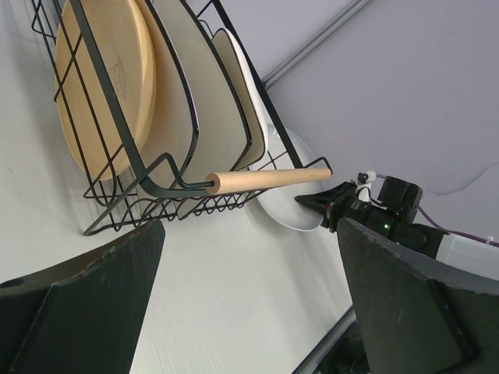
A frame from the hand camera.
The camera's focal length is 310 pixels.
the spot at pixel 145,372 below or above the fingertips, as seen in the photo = below
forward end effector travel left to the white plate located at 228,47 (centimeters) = 24
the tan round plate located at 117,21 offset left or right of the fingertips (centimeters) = left by 12
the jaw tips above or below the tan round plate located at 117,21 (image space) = below
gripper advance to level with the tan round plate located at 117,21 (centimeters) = 20
